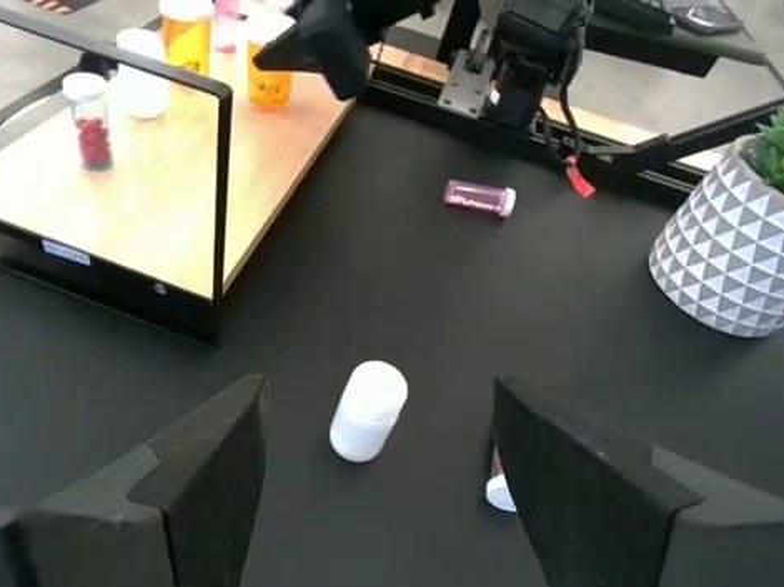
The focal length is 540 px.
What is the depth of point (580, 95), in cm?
274.2
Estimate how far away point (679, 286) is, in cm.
47.3
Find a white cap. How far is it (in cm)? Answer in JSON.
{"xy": [84, 83], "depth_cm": 34.9}
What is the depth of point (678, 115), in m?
2.83
